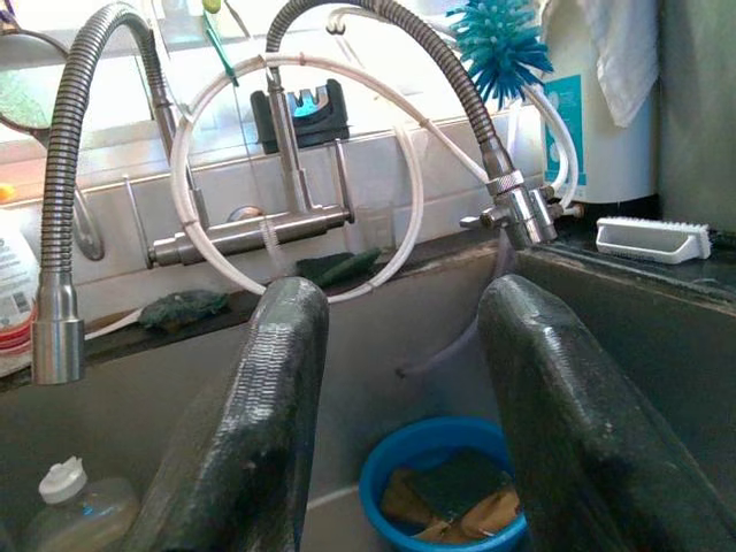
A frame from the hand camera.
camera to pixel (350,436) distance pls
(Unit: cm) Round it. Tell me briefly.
It's roughly 46 centimetres from the lens.

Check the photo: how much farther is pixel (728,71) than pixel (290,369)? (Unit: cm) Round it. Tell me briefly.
Pixel (728,71) is 25 centimetres farther back.

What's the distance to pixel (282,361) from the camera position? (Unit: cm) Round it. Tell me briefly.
Depth: 7 centimetres.

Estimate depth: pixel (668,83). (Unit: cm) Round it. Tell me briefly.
The depth is 36 centimetres.

